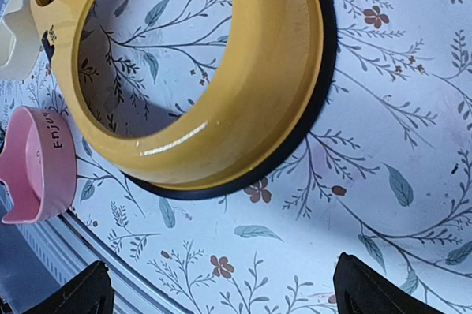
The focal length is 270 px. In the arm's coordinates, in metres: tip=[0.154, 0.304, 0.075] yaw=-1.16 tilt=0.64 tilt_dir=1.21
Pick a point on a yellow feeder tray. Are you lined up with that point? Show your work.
Yellow feeder tray: at (260, 105)
Where the gripper would land, going straight down: (277, 224)
Error right in the image ≈ 0.002 m
Error up in the image ≈ 0.068 m
Image right, in the arm's axes = (cos(yaw), sin(yaw)) = (cos(-1.16), sin(-1.16)) = (0.399, -0.917)
Image up, in the arm's axes = (-sin(yaw), cos(yaw)) = (0.917, 0.399)
Move = error right · image right + error up · image up = 0.002 · (0.399, -0.917) + 0.068 · (0.917, 0.399) = (0.063, 0.025) m
Goal = tip + move = (0.154, 0.304) + (0.063, 0.025) = (0.217, 0.329) m
Distance to move = √(0.063² + 0.025²) = 0.068 m
Lined up (within 0.02 m)? 0.068 ≥ 0.02, so no
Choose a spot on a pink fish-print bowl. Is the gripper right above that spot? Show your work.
Pink fish-print bowl: at (35, 166)
Where the gripper would land, going straight down: (277, 224)
Error right in the image ≈ -0.281 m
Error up in the image ≈ 0.023 m
Image right, in the arm's axes = (cos(yaw), sin(yaw)) = (cos(-1.16), sin(-1.16)) = (0.399, -0.917)
Image up, in the arm's axes = (-sin(yaw), cos(yaw)) = (0.917, 0.399)
Move = error right · image right + error up · image up = -0.281 · (0.399, -0.917) + 0.023 · (0.917, 0.399) = (-0.091, 0.267) m
Goal = tip + move = (0.154, 0.304) + (-0.091, 0.267) = (0.063, 0.571) m
Distance to move = √((-0.091)² + 0.267²) = 0.282 m
Lined up (within 0.02 m)? 0.282 ≥ 0.02, so no
